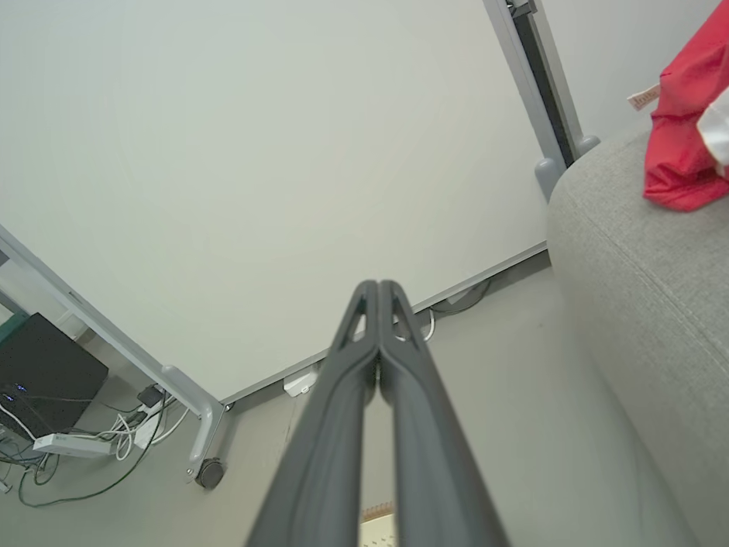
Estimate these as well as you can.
What's the range from the camera to pixel (x=551, y=379)? Reply in plain English.
From the viewpoint of this photo, pixel (x=551, y=379) is 0.625 m away.

What's the range from the camera to pixel (x=457, y=271)? Reply in plain English.
From the viewpoint of this photo, pixel (x=457, y=271) is 0.806 m away.

What's the range from the camera to pixel (x=519, y=118)? Reply in plain English.
From the viewpoint of this photo, pixel (x=519, y=118) is 0.646 m away.

What's the range from the camera to pixel (x=27, y=315)? Reply in plain English.
From the viewpoint of this photo, pixel (x=27, y=315) is 1.903 m away.

What's the range from the camera to pixel (x=84, y=366)? Reply in plain English.
From the viewpoint of this photo, pixel (x=84, y=366) is 2.027 m away.

What's the range from the camera to pixel (x=186, y=222)? Reply in plain English.
From the viewpoint of this photo, pixel (x=186, y=222) is 0.753 m away.

Estimate the camera's range to pixel (x=43, y=364). Reply in plain English.
The depth of pixel (x=43, y=364) is 1.818 m.

